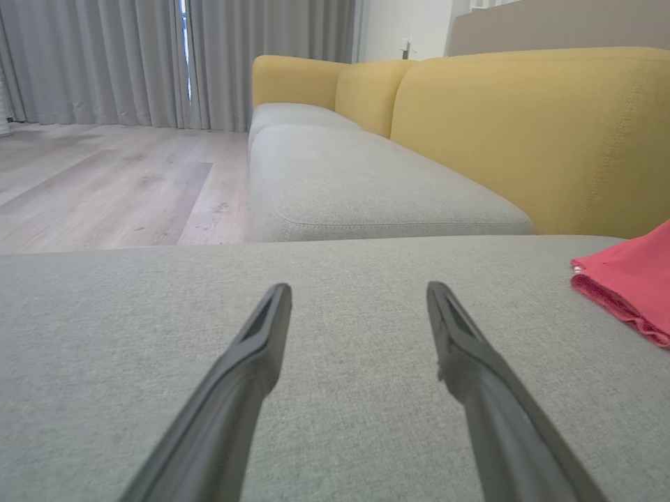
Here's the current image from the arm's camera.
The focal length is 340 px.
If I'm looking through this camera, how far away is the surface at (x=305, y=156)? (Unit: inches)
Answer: Roughly 33.6 inches.
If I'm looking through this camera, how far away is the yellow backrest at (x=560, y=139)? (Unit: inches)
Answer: Roughly 26.3 inches.
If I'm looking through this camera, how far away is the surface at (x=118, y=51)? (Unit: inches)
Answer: Roughly 116.6 inches.
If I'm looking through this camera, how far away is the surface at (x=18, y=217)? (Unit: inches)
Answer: Roughly 50.3 inches.
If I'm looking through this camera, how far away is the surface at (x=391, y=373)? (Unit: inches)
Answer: Roughly 8.0 inches.
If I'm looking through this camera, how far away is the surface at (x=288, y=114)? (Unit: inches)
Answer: Roughly 69.5 inches.
